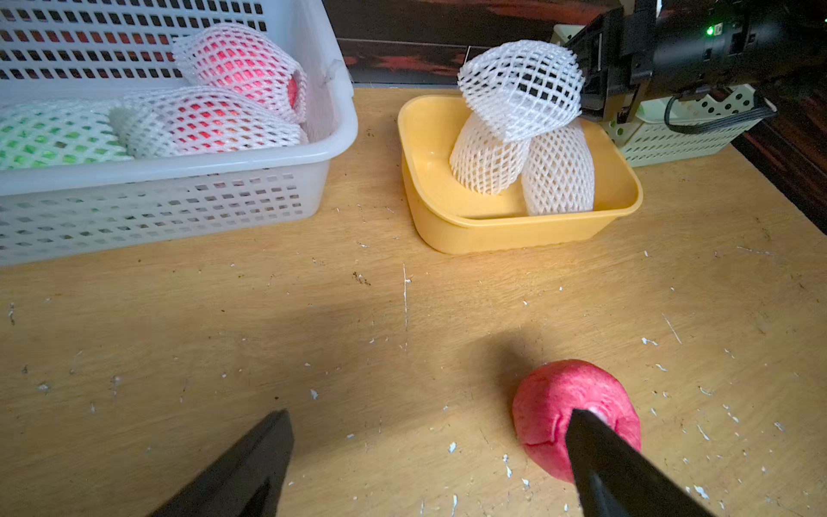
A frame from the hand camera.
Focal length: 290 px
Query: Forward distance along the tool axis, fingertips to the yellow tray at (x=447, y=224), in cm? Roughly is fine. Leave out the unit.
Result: 16
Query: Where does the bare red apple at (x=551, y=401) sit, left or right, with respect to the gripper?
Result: right
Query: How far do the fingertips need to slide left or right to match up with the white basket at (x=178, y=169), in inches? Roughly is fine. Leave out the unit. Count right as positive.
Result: -5
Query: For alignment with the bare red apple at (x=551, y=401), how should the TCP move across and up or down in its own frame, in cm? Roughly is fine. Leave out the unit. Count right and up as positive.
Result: [+8, -6]
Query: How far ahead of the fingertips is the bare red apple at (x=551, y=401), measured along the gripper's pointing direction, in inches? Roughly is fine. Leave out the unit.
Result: 2
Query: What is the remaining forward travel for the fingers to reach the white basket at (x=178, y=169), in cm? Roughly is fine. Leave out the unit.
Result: 10
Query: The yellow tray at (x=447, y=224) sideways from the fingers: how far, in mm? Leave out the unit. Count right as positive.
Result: +20
